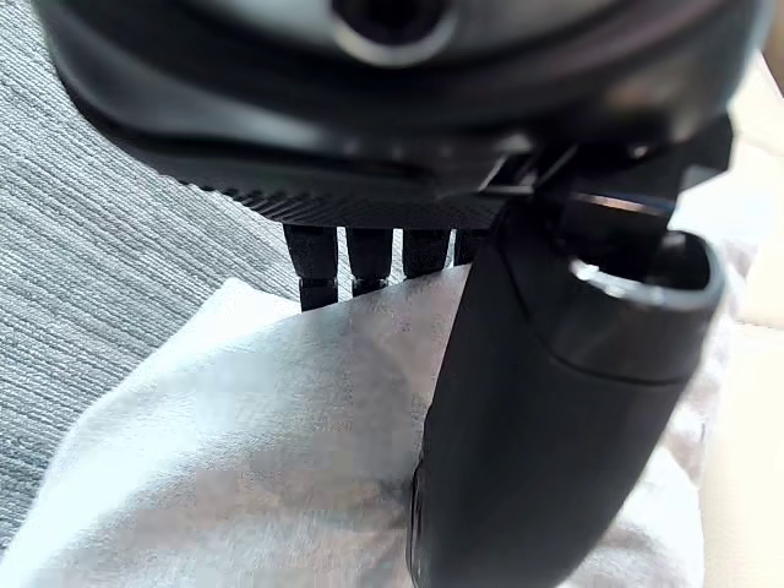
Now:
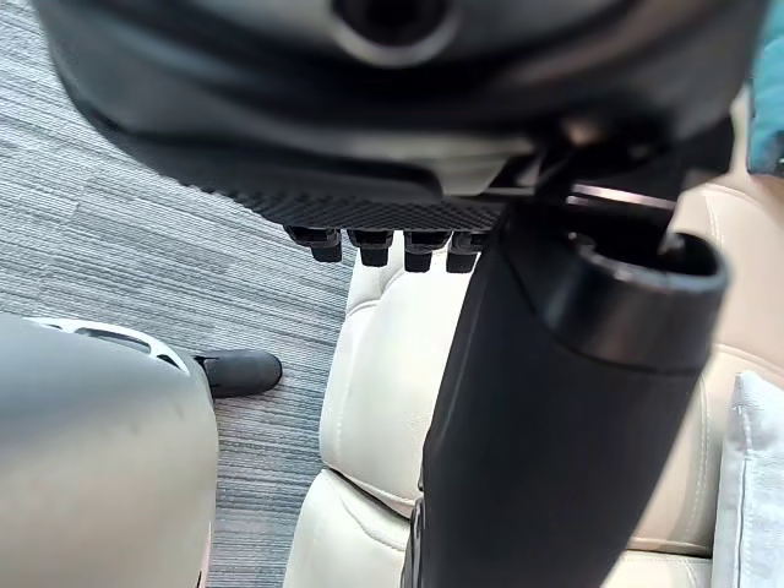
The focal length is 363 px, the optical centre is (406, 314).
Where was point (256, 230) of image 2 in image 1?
hidden
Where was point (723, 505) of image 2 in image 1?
out of view
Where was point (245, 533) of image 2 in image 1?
out of view
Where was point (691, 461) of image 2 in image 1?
out of view
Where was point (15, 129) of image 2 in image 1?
out of view
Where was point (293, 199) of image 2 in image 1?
on the gripper
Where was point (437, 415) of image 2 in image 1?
on the gripper
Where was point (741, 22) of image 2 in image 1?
on the gripper
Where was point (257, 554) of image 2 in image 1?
out of view
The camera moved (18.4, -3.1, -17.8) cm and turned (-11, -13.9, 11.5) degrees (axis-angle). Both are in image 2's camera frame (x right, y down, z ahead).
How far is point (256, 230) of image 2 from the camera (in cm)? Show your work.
Match in image 1: hidden, so can't triangulate
Depth by eye ≈ 58.7 cm
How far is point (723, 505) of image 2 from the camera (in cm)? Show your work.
Match in image 1: out of view, so can't triangulate
Depth by eye ≈ 30.9 cm
